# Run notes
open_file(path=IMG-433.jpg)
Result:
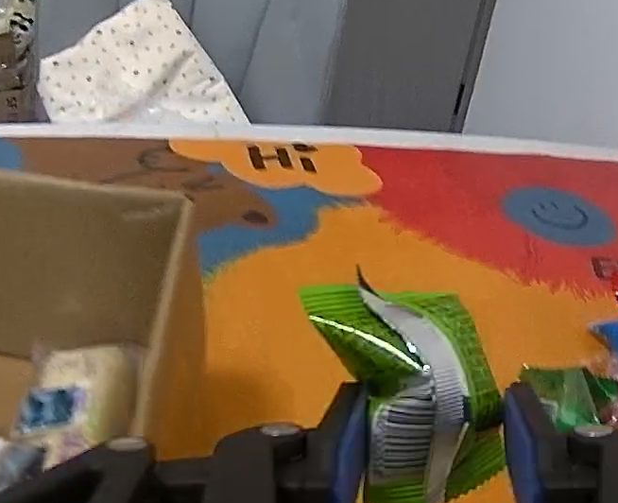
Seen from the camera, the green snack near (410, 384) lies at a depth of 144 millimeters.
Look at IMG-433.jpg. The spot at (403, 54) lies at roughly 2080 millimeters from the camera.
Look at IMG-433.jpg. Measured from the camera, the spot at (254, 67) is 1066 millimeters away.
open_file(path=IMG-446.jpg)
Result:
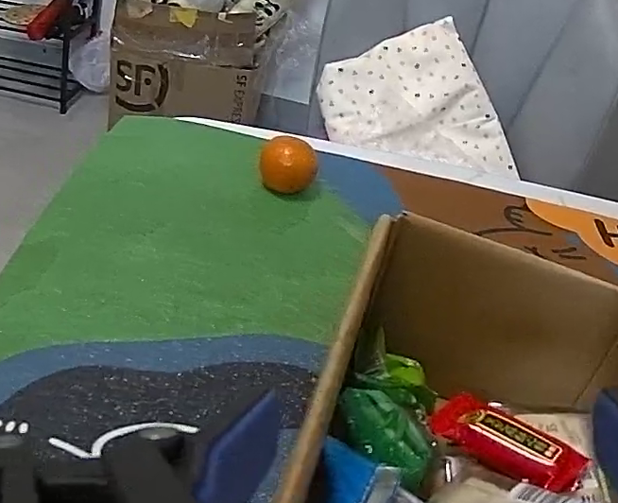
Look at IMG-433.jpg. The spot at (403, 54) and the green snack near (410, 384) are 2052 millimeters apart.
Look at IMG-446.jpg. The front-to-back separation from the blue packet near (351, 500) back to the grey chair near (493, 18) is 820 millimeters.
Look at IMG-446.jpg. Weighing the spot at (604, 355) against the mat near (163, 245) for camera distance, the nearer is the spot at (604, 355).
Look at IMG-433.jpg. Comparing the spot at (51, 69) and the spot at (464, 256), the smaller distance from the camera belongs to the spot at (464, 256).
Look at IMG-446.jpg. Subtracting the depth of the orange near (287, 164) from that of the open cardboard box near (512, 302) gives -177 millimeters.
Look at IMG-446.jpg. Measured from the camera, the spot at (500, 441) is 288 millimeters away.
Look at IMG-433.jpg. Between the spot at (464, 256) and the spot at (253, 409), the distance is 200 millimeters.
